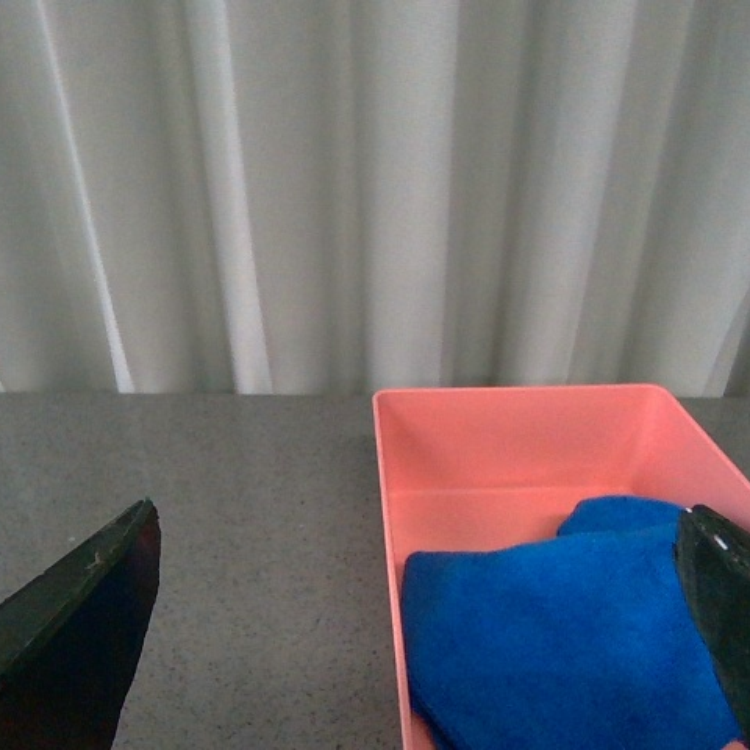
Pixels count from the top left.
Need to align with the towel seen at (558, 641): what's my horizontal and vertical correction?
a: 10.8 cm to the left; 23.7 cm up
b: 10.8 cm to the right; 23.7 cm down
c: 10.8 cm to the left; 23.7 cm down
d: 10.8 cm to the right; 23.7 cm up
b
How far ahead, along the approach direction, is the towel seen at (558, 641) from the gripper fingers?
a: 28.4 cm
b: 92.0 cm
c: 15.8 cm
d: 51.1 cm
c
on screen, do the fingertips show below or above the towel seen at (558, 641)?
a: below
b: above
b
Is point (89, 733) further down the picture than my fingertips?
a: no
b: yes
b
